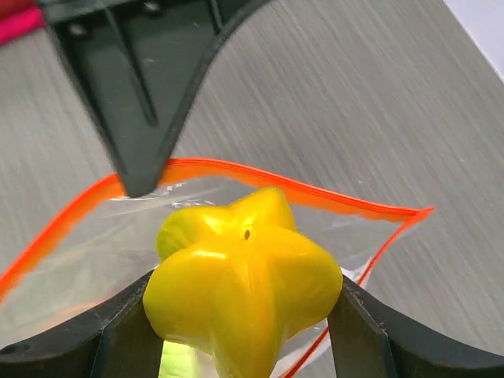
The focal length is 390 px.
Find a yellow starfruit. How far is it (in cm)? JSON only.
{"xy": [239, 283], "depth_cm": 9.9}
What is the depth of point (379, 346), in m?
0.09
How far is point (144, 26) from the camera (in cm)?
15.3
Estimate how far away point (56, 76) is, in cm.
46.1
